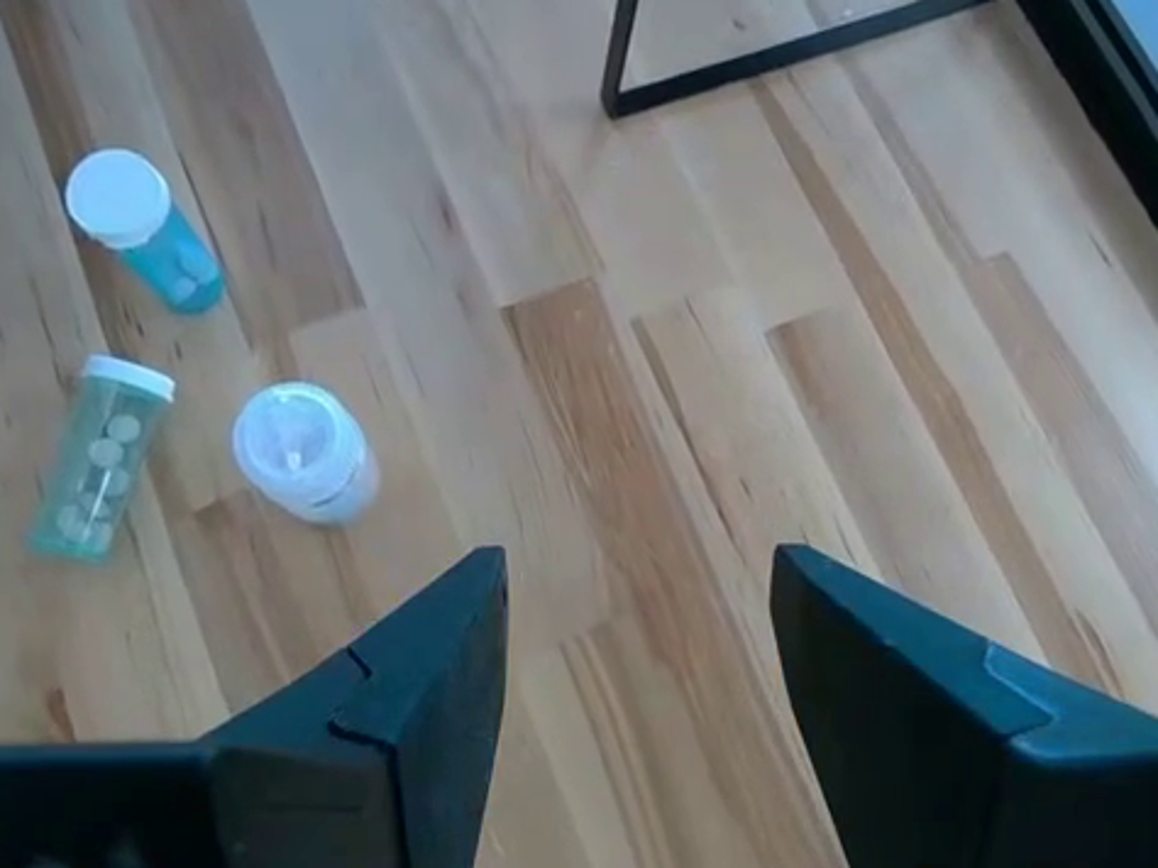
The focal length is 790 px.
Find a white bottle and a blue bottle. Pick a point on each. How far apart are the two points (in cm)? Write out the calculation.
White bottle: pixel (301, 453), depth ≈ 21.4 cm
Blue bottle: pixel (147, 231), depth ≈ 22.6 cm
Difference across the image ≈ 8.0 cm
Depth difference = 22.6 − 21.4 = 1.2 cm
Straight-line distance = √(difference across the image² + depth difference²) = √(8.0² + 1.2²) = 8.1 cm
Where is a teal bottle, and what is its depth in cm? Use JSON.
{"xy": [91, 458], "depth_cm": 25.3}
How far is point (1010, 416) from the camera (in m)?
0.307
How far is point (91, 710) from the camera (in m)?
0.246
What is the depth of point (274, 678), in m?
0.255
